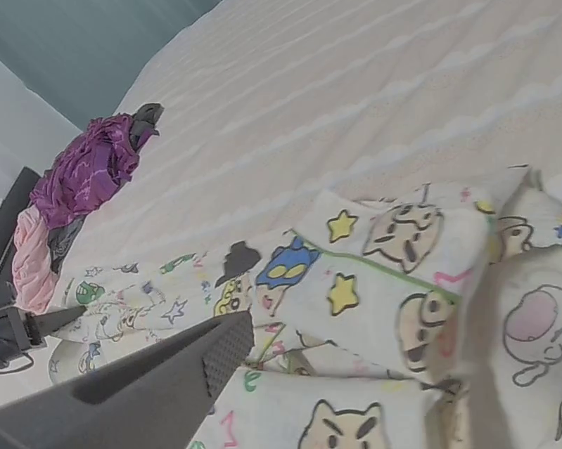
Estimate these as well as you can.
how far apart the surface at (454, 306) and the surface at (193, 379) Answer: roughly 105 millimetres
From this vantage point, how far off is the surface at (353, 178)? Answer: roughly 285 millimetres
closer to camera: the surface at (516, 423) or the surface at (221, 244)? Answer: the surface at (516, 423)
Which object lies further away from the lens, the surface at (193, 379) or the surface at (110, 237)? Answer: the surface at (110, 237)
